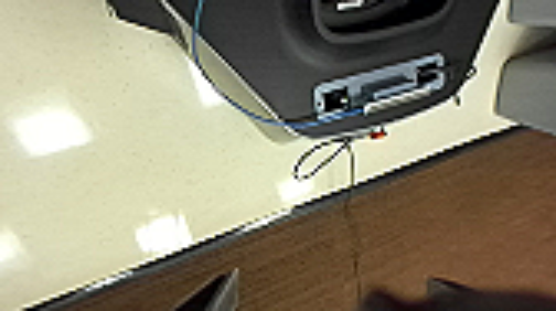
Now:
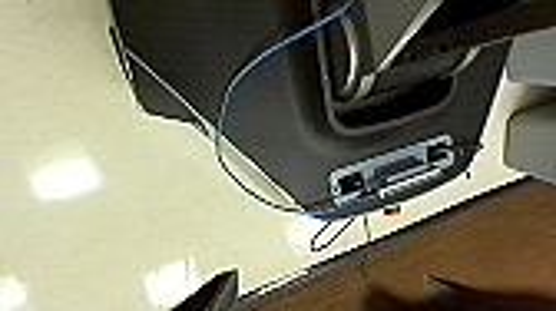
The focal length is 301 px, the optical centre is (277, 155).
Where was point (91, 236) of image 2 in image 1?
[71, 166]
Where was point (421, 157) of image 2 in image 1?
[411, 76]
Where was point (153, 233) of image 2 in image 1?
[137, 165]
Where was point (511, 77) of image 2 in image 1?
[510, 17]
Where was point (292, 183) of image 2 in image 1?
[273, 95]
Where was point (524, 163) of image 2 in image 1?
[514, 110]
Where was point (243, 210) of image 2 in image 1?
[228, 145]
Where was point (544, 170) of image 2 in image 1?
[534, 117]
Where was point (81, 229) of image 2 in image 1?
[60, 158]
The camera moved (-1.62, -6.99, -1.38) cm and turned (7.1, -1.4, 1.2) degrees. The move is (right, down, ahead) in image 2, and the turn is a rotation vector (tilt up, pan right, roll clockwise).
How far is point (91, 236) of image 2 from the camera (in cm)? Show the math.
Same point in image 1: (71, 166)
Lens distortion: small
Corrected for the turn = (71, 166) rotated by (-7.1, 1.4, -1.2) degrees = (80, 207)
Shift in y = 207 - 236 = -29 px
Pixels from centre = 207 - 155 = 52 px
Depth = (focal length * move down - pixels from centre * move ahead) / shift = (301 * (-6.99) - 52 * (-1.38)) / (-29) = (-2103.99 - (-71.76)) / (-29) = -2032.23 / (-29) = 70.1 cm
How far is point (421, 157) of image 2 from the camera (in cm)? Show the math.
Same point in image 1: (411, 76)
Lens distortion: small
Corrected for the turn = (411, 76) rotated by (-7.1, 1.4, -1.2) degrees = (415, 111)
Shift in y = 111 - 157 = -46 px
Pixels from centre = 111 - 155 = -44 px
Depth = (focal length * move down - pixels from centre * move ahead) / shift = (301 * (-6.99) - (-44) * (-1.38)) / (-46) = (-2103.99 - 60.72) / (-46) = -2164.71 / (-46) = 47.1 cm
